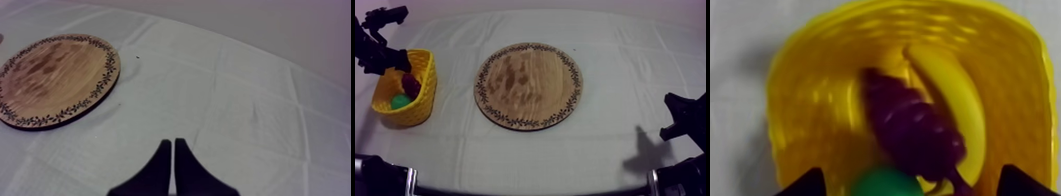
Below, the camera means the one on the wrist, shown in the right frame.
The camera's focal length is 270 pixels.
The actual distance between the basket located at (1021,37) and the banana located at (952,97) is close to 8.6cm.
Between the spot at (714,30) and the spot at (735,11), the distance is 4.4cm.
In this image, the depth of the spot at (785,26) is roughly 29.8cm.
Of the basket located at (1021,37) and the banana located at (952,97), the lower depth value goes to the basket.
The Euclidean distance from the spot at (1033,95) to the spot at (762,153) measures 30.2cm.
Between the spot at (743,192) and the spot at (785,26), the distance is 22.3cm.
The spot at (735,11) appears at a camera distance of 31.0cm.
